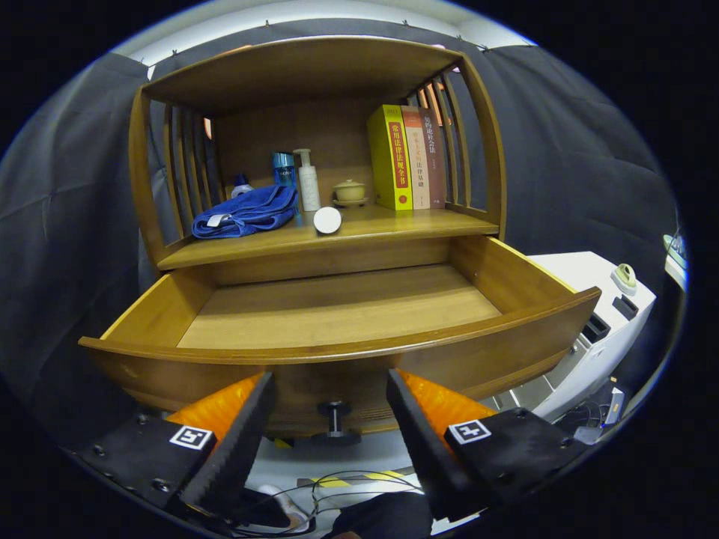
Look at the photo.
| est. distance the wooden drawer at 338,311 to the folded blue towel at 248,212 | 24.9 centimeters |
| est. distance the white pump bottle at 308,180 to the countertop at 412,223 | 32.3 centimeters |
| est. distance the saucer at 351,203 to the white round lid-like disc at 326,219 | 27.5 centimeters |
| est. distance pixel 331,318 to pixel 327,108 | 61.2 centimeters |
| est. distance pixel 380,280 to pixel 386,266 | 4.9 centimeters |
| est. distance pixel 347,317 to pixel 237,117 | 66.0 centimeters |
